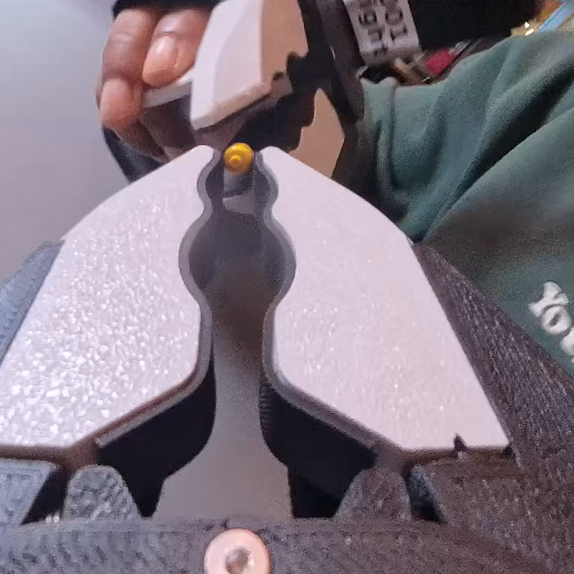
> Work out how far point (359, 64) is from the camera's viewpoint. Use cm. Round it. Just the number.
26
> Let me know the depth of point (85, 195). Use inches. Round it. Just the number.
11
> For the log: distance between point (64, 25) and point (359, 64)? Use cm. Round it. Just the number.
28
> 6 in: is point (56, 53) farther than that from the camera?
yes
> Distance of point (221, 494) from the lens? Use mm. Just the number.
219
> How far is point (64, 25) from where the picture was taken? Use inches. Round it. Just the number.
16
